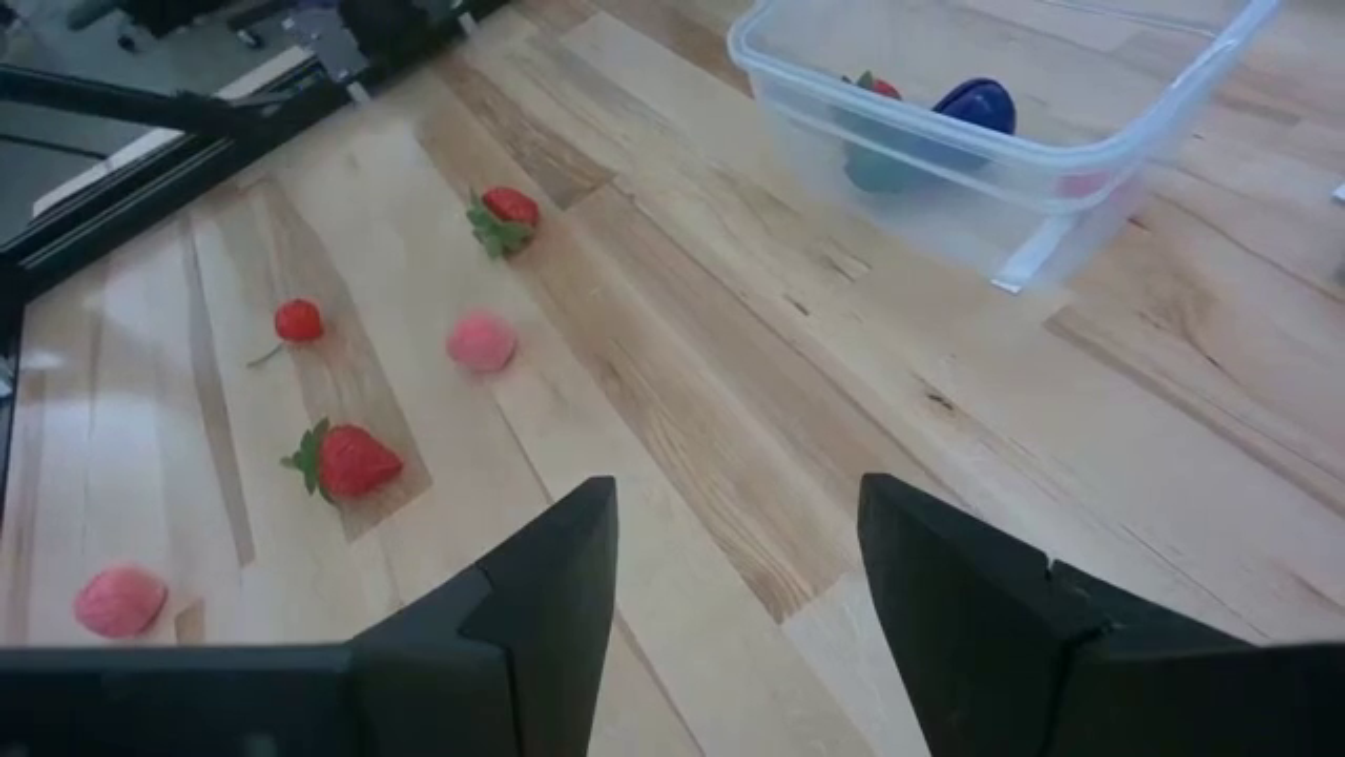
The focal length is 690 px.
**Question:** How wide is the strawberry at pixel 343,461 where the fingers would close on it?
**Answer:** The physical width of the strawberry at pixel 343,461 comes out to 3.9 cm.

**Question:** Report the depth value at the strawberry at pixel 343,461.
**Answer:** Relative to the camera, the strawberry at pixel 343,461 sits at a depth of 30.6 cm.

